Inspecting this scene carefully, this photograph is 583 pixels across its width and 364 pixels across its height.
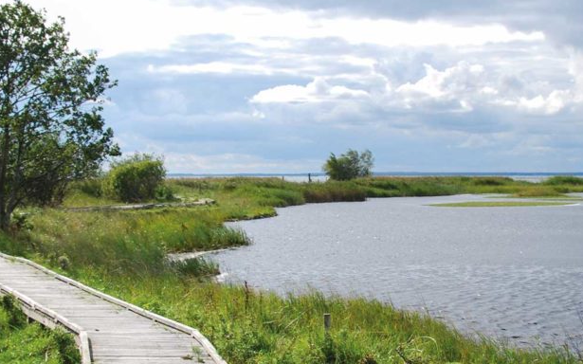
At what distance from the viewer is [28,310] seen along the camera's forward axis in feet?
41.9

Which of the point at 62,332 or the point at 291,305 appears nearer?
the point at 62,332

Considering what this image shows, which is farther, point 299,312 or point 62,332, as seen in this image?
point 299,312

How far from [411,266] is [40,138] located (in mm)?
15821

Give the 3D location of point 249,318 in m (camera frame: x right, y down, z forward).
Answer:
(-0.75, 2.47, 13.09)

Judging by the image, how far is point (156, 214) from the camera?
3781 cm

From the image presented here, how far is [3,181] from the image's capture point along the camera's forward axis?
26773mm

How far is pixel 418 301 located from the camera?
17.9 meters

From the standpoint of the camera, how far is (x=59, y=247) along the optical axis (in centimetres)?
2455

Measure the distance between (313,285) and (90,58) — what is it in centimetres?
1357

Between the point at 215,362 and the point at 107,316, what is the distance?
3536 mm

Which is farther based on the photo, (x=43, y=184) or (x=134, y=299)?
(x=43, y=184)

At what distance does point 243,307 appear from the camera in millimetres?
14742

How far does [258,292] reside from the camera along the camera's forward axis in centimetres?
1870

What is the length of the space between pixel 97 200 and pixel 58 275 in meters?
34.2

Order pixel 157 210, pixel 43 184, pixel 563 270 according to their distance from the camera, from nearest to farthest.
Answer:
pixel 563 270, pixel 43 184, pixel 157 210

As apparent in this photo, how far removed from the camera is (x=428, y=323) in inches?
540

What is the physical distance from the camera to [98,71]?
28268 millimetres

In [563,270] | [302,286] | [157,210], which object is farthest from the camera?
[157,210]

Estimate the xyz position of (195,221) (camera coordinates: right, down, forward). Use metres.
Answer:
(-4.49, 1.85, 34.21)

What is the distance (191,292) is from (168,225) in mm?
16053

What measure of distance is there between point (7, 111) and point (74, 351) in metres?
18.5

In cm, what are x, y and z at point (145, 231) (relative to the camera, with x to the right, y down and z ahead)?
(-591, 202, 2950)
